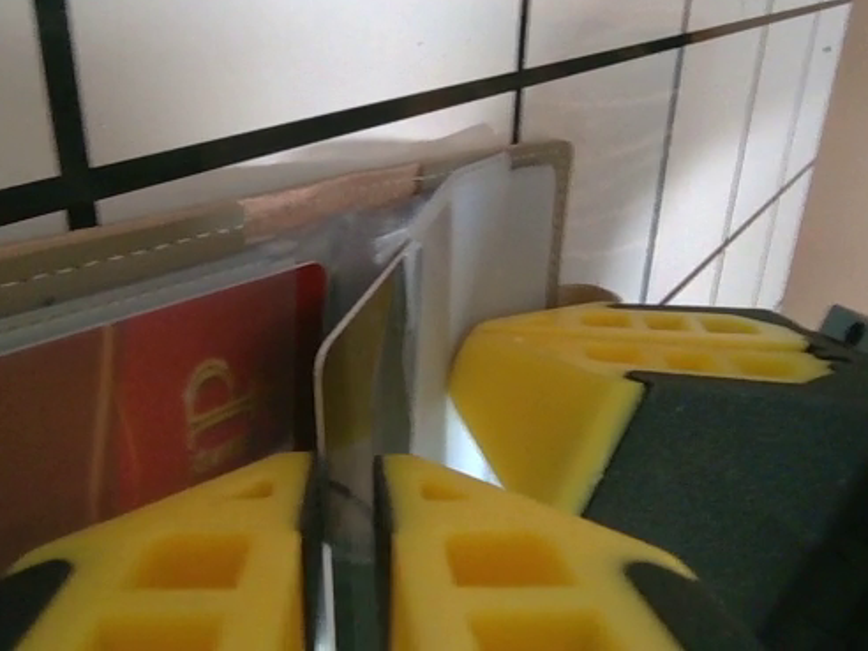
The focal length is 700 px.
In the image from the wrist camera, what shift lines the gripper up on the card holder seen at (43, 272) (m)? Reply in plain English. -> To aim the arm at the card holder seen at (43, 272), jog it 0.033 m to the left and 0.035 m up.
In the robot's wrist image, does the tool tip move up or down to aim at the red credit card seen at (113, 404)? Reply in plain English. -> Judging by the wrist camera, the tool tip reaches alignment with the red credit card seen at (113, 404) by moving up.
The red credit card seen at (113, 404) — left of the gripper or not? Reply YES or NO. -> YES
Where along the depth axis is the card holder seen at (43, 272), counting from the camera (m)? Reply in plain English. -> The card holder seen at (43, 272) is at a depth of 0.075 m.
